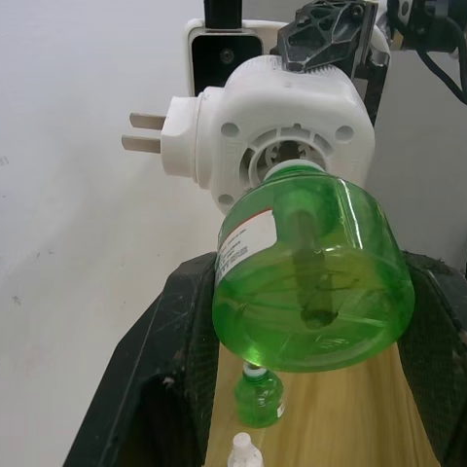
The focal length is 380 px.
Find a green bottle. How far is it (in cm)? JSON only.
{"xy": [315, 291], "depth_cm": 7.3}
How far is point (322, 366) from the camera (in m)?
0.085
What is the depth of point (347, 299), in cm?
7.4
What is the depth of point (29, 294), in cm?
22.6
